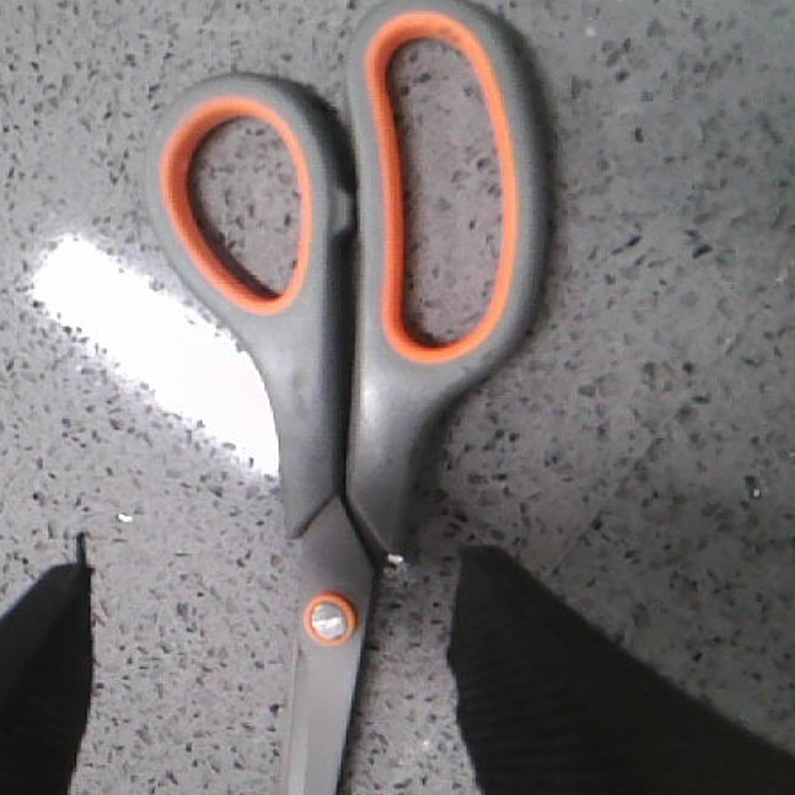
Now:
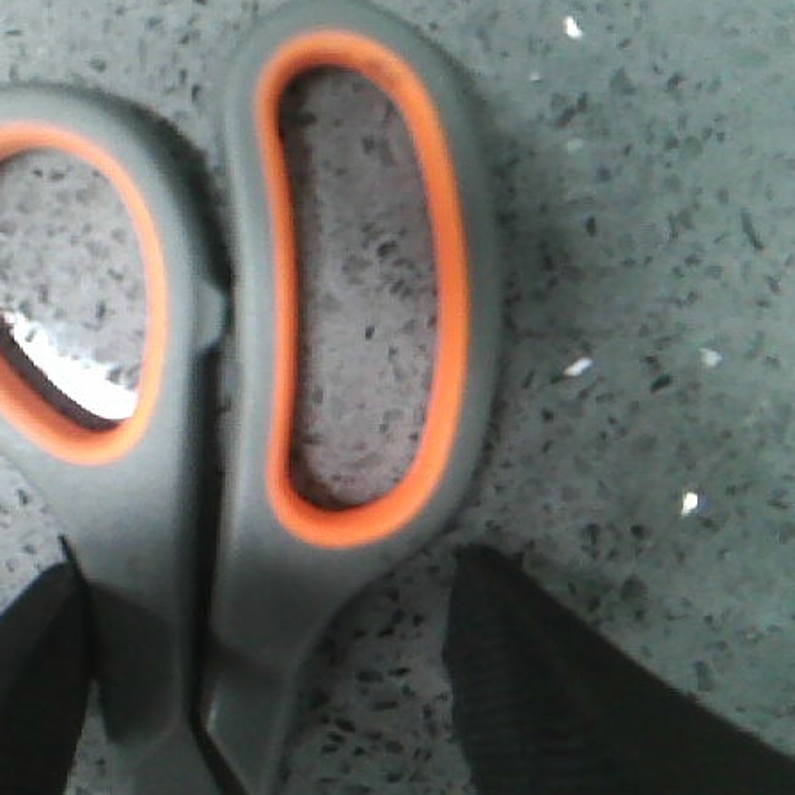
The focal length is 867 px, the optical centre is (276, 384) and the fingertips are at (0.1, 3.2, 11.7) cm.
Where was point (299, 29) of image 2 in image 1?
[394, 12]
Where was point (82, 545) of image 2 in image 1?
[265, 369]
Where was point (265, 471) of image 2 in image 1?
[381, 313]
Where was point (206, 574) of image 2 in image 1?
[346, 389]
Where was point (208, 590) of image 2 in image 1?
[348, 401]
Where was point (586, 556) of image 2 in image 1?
[646, 388]
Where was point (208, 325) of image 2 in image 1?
[339, 216]
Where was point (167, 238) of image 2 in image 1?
[310, 161]
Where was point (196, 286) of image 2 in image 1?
[329, 191]
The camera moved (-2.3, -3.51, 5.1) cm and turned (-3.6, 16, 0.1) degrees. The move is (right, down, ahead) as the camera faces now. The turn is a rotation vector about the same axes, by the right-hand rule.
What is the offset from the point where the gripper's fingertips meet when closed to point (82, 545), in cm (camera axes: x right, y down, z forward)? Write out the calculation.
Same point in image 1: (265, 369)
Lens distortion: small
Corrected for the turn = (265, 369) rotated by (3.6, -16, -0.1) degrees = (15, 312)
Shift in y = 312 - 545 = -233 px
Pixels from centre = 312 - 384 = -72 px
Depth = (focal length * move down - pixels from centre * move ahead) / shift = (867 * (-3.51) - (-72) * 5.1) / (-233) = (-3043.17 - (-367.2)) / (-233) = -2675.97 / (-233) = 11.5 cm
Right of the camera = (x - centre x) * depth / focal length = (82 - 276) * 11.5 / 867 = -2.6 cm
Down from the camera = (y - centre y) * depth / focal length = (545 - 384) * 11.5 / 867 = 2.1 cm
From the fingertips = (right, down, depth) - fingertips = (-2.6, 2.1, 11.5) - (0.1, 3.2, 11.7) = (-2.7, -1.1, -0.2) cm
Between the fingers? maybe
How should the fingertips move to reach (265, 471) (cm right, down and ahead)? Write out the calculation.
Same point in image 1: (381, 313)
Lens distortion: small
Corrected for the turn = (381, 313) rotated by (3.6, -16, -0.1) degrees = (137, 257)
Shift in y = 257 - 471 = -214 px
Pixels from centre = 257 - 384 = -127 px
Depth = (focal length * move down - pixels from centre * move ahead) / shift = (867 * (-3.51) - (-127) * 5.1) / (-214) = (-3043.17 - (-647.7)) / (-214) = -2395.47 / (-214) = 11.2 cm
Right of the camera = (x - centre x) * depth / focal length = (265 - 276) * 11.2 / 867 = -0.1 cm
Down from the camera = (y - centre y) * depth / focal length = (471 - 384) * 11.2 / 867 = 1.1 cm
From the fingertips = (right, down, depth) - fingertips = (-0.1, 1.1, 11.2) - (0.1, 3.2, 11.7) = (-0.2, -2.1, -0.5) cm
Between the fingers? no
